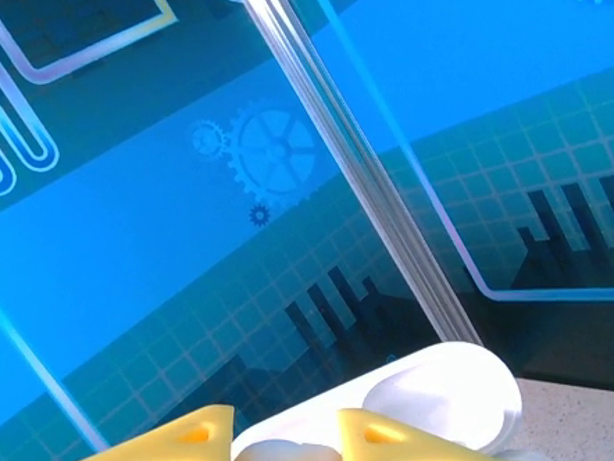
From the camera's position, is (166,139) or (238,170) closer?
(166,139)

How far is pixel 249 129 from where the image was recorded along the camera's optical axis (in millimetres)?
742

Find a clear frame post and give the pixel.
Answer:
[320, 104]

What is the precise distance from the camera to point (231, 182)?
0.720 metres

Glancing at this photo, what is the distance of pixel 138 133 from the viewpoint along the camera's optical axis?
66.1 cm

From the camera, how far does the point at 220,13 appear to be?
2.407 ft

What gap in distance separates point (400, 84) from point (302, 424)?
656 millimetres

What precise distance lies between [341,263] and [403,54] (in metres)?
0.298

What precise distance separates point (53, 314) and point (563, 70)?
1.946ft

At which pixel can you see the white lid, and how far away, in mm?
[445, 403], 99 mm

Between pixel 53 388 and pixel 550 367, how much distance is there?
0.660 metres

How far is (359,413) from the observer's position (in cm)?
8.7

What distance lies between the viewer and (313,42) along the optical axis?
2.518 ft

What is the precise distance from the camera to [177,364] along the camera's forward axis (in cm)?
65.7

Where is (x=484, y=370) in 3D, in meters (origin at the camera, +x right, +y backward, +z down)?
(0.032, -0.100, 0.025)

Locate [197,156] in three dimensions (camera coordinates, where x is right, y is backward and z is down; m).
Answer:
(-0.142, -0.700, -0.096)

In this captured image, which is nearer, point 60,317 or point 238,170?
point 60,317

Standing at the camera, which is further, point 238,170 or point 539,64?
point 238,170

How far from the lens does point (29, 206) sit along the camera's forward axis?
58.9cm
